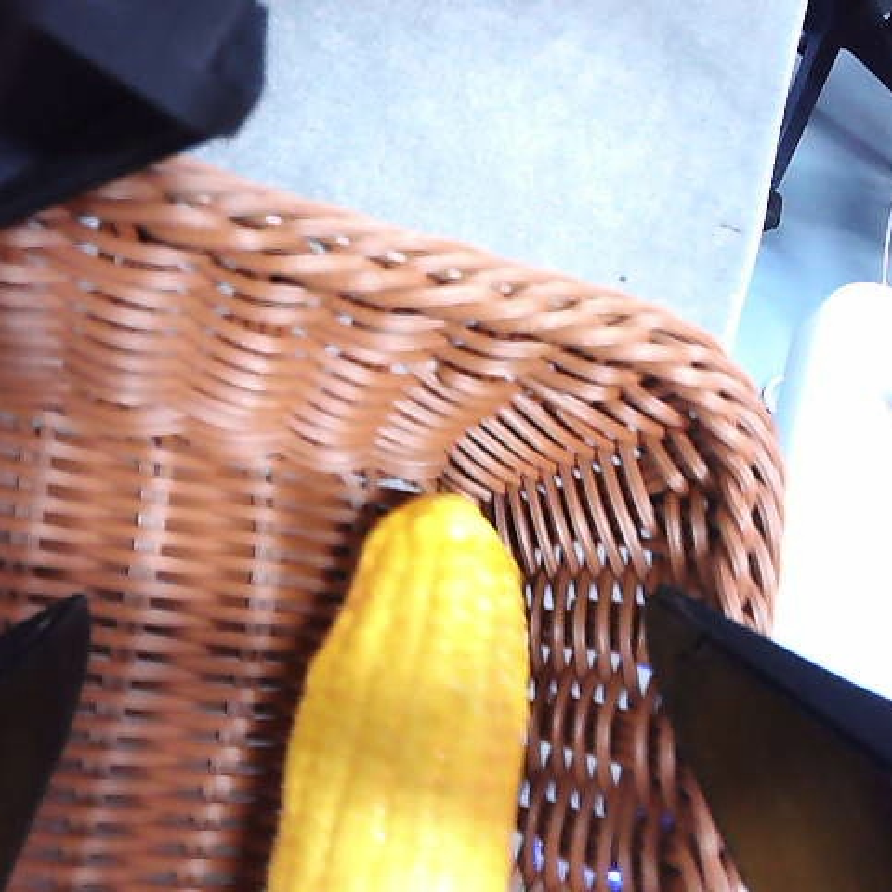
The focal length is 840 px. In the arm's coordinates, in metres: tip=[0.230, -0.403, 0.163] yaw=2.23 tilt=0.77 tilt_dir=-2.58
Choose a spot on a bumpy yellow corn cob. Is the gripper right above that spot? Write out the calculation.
Bumpy yellow corn cob: pixel (409, 714)
Spot straight below the gripper: (351, 656)
Error right in the picture ≈ 0.011 m
Error up in the picture ≈ -0.011 m
Picture right, in the arm's axes = (cos(yaw), sin(yaw)) = (cos(2.23), sin(2.23)) = (-0.612, 0.790)
Picture up, in the arm's axes = (-sin(yaw), cos(yaw)) = (-0.790, -0.612)
Move = error right × picture right + error up × picture up = 0.011 × (-0.612, 0.790) + (-0.011) × (-0.790, -0.612) = (0.002, 0.015) m
Goal = tip + move = (0.230, -0.403) + (0.002, 0.015) = (0.232, -0.388) m
Length of the move = √(0.002² + 0.015²) = 0.015 m
Lined up (within 0.02 m)? 0.015 < 0.02, so yes
